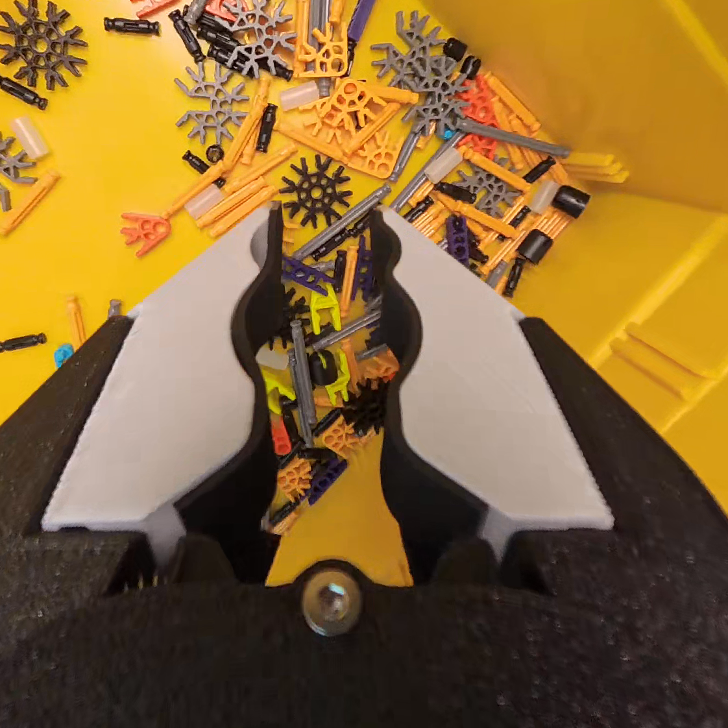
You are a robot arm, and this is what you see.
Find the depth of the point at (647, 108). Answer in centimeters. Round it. 12
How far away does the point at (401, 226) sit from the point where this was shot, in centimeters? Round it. 12
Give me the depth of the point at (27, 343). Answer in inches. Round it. 6
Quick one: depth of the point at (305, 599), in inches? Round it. 2
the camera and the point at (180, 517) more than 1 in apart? Yes
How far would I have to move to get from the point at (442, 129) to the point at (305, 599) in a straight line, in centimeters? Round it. 14
